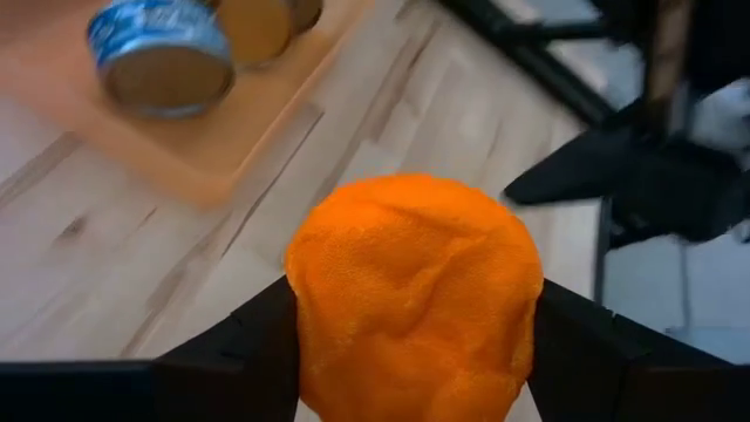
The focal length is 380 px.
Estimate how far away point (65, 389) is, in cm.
3.5
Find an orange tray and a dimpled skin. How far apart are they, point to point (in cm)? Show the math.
Orange tray: pixel (191, 154), depth ≈ 28.5 cm
Dimpled skin: pixel (415, 267), depth ≈ 8.1 cm
Gap across the image ≈ 16.0 cm
Depth gap = 28.5 - 8.1 = 20.4 cm
Distance = √(gap across the image² + depth gap²) = √(16.0² + 20.4²) = 25.9 cm
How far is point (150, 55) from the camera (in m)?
0.226
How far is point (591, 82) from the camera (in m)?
0.600
